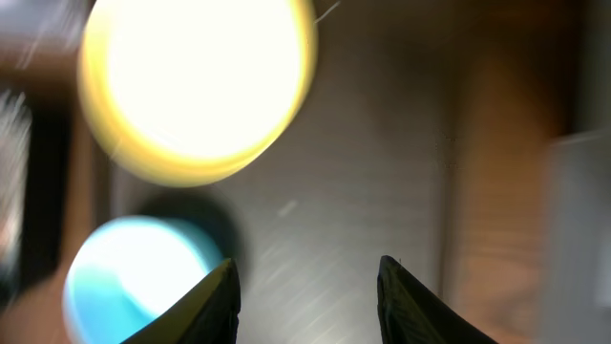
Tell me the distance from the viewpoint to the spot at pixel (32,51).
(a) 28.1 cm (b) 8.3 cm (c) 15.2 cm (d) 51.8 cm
a
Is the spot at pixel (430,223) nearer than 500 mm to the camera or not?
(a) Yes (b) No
a
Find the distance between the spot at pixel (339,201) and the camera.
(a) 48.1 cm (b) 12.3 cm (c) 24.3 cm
c
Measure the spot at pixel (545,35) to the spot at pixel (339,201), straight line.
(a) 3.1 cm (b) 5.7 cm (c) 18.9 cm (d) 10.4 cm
c
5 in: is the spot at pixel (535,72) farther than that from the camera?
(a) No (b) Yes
b
